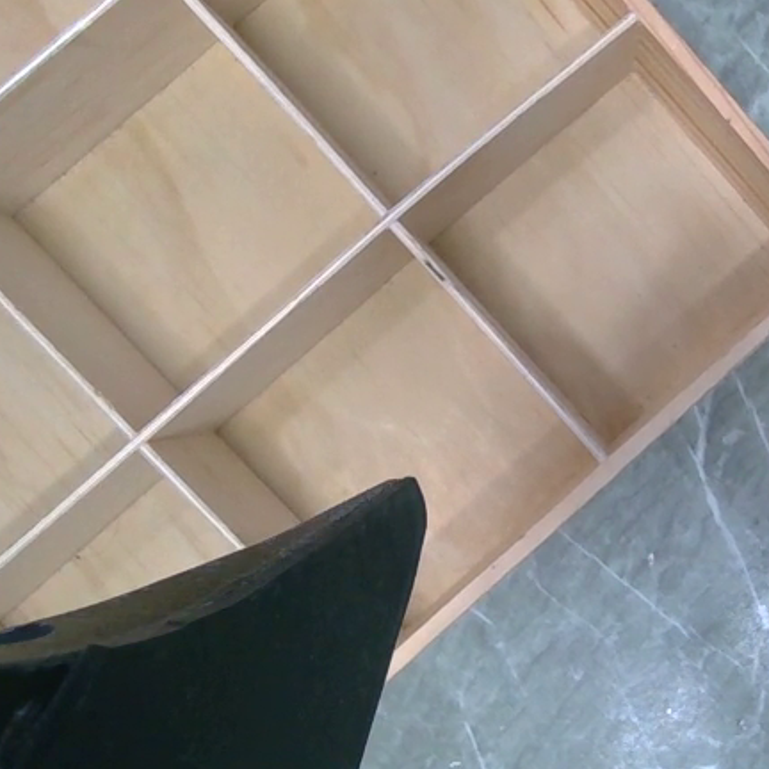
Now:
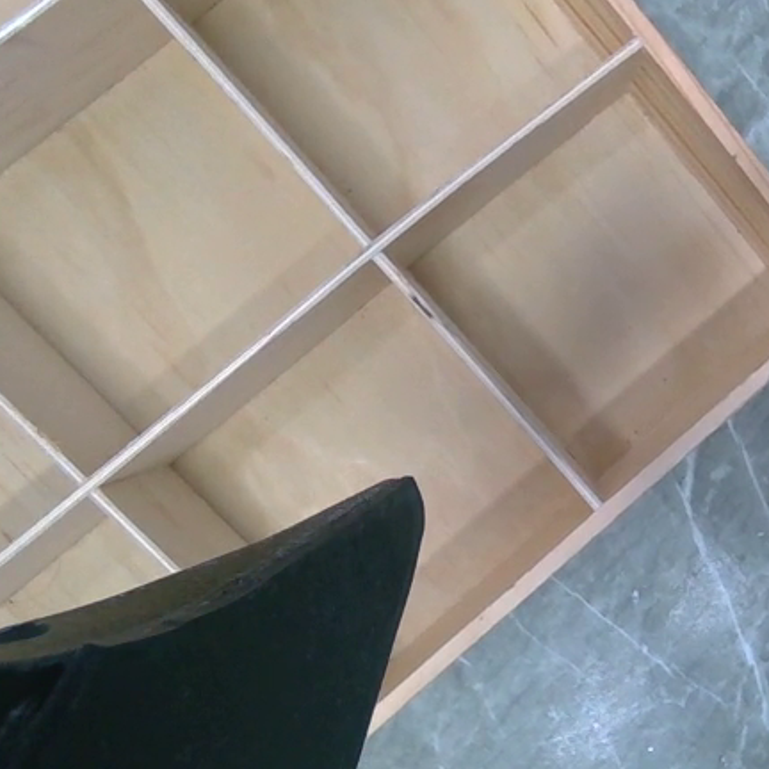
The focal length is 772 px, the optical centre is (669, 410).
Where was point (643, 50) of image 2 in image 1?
[638, 23]
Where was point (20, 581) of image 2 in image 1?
[85, 537]
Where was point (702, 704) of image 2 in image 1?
[719, 666]
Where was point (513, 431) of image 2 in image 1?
[530, 397]
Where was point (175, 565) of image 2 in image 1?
[214, 514]
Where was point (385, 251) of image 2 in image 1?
[401, 221]
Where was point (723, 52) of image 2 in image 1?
[726, 29]
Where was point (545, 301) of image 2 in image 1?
[558, 272]
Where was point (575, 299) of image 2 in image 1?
[587, 270]
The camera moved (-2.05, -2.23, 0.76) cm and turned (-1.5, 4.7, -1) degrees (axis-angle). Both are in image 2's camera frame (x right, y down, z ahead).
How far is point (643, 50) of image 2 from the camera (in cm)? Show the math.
Match in image 1: (638, 23)
Lens distortion: small
With the camera's turn undone = (638, 23) rotated by (1.5, -4.7, 1) degrees = (580, -6)
Shift in x = 580 − 643 = -63 px
Pixels from centre = 580 − 669 = -89 px
Depth = (focal length × move right − pixels from centre × move ahead) / shift = (772 × (-2.05) − (-89) × 0.76) / (-63) = (-1582.6 − (-67.64)) / (-63) = -1514.96 / (-63) = 24.0 cm
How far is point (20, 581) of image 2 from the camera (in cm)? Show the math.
Match in image 1: (85, 537)
Lens distortion: too large to triangulate
Depth ≈ 25.8 cm
